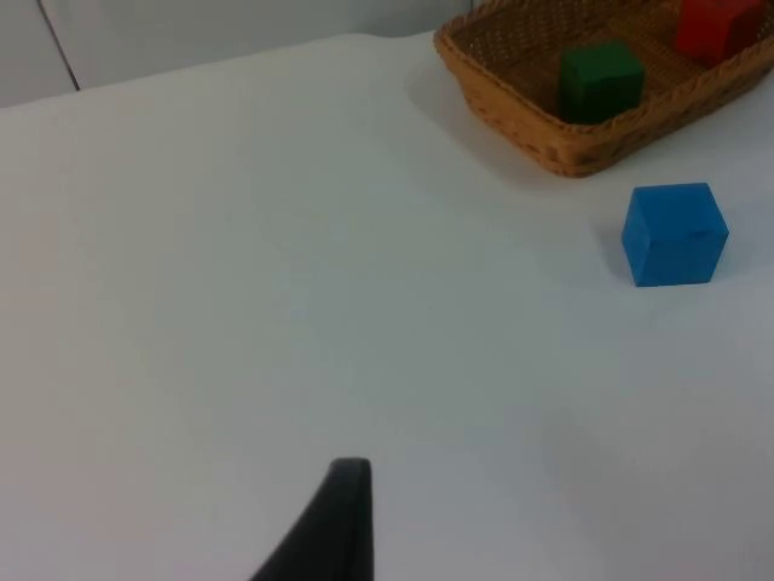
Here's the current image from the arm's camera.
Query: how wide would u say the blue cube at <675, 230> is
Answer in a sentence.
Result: The width across the blue cube at <675, 230> works out to 7.1 centimetres.
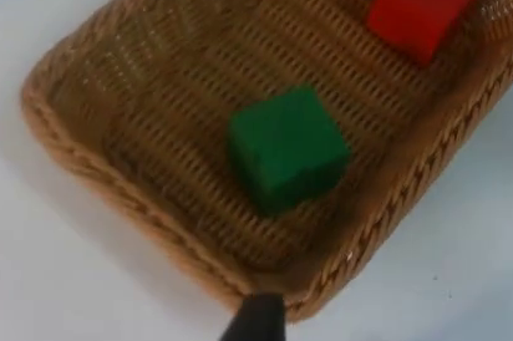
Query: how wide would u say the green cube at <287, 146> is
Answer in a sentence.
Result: The width across the green cube at <287, 146> works out to 6.3 centimetres.
